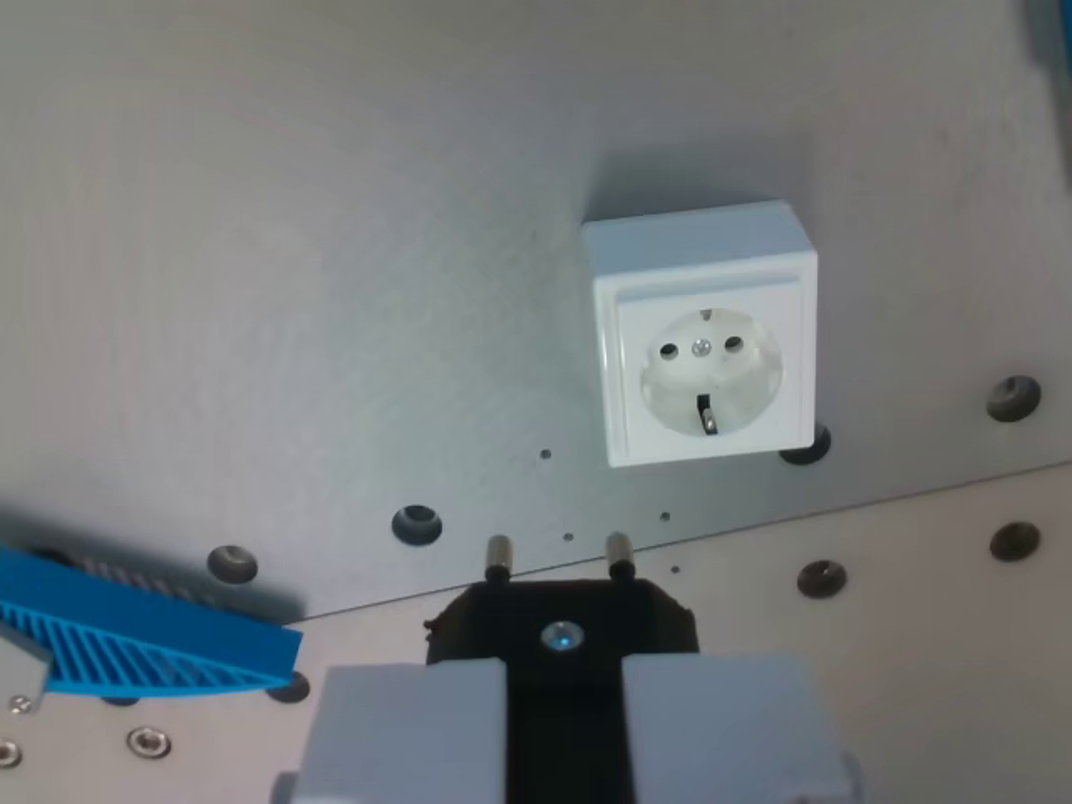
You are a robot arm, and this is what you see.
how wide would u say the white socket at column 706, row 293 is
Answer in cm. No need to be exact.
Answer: 6 cm wide.
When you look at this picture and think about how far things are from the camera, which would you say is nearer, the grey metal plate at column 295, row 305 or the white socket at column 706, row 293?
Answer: The white socket is closest.
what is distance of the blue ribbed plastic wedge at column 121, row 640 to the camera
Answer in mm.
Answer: 343 mm, roughly.
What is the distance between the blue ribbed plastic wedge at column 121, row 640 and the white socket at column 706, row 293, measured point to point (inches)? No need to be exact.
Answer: Just about 9 in.
